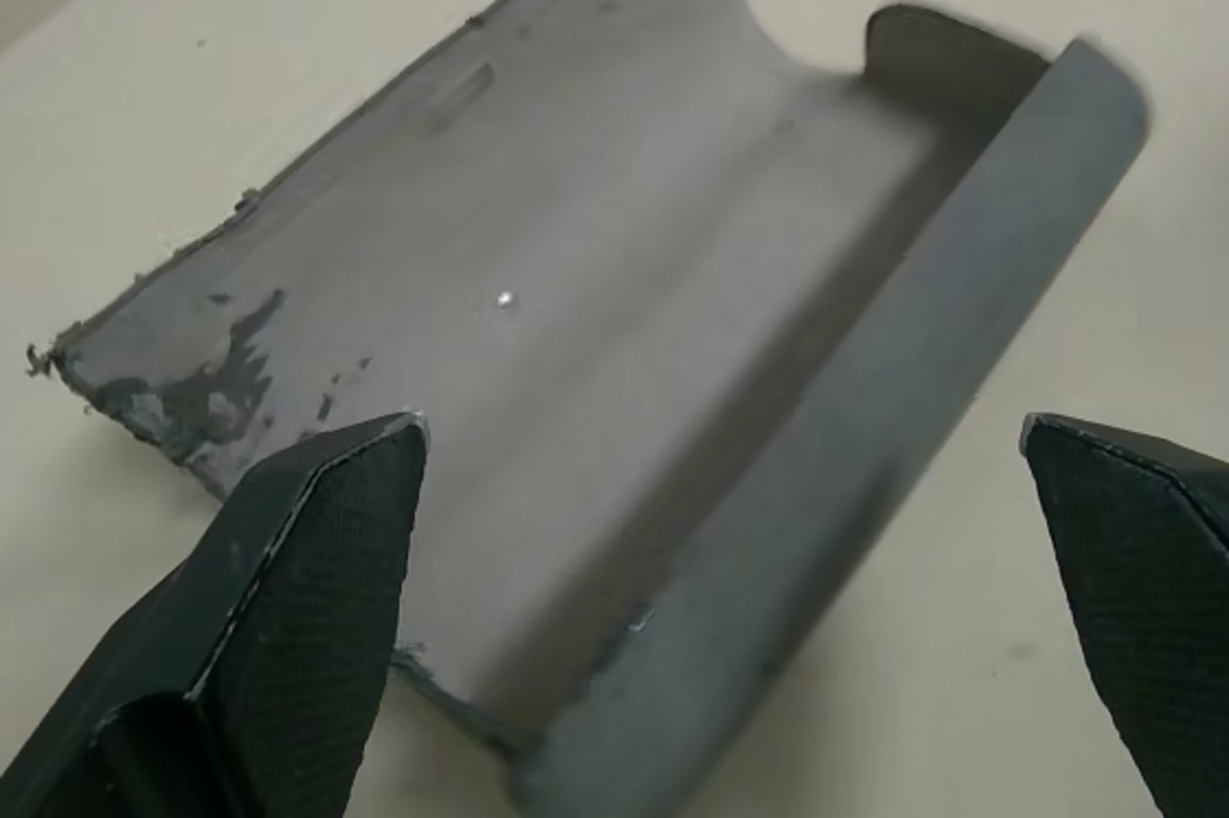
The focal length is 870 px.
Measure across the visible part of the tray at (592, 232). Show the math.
Real size ~ 10.5 cm
Edge pixels: (408, 67), (899, 508)
Size in the image = sqrt((899 - 408)**2 + (508 - 67)**2) = 660 px
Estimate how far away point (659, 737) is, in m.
0.104
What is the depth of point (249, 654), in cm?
6.2
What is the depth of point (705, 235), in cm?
17.2
